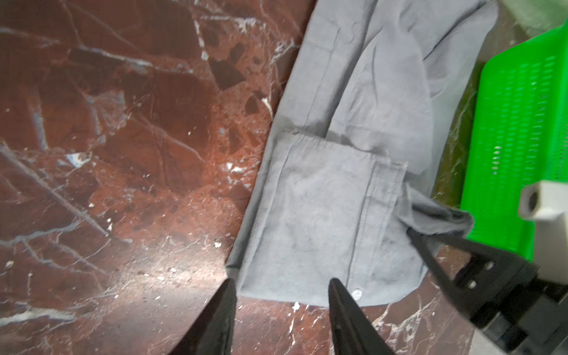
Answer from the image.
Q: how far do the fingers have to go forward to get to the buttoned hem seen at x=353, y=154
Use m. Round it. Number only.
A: 0.13
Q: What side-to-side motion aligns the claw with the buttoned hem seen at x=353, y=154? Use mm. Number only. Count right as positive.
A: 74
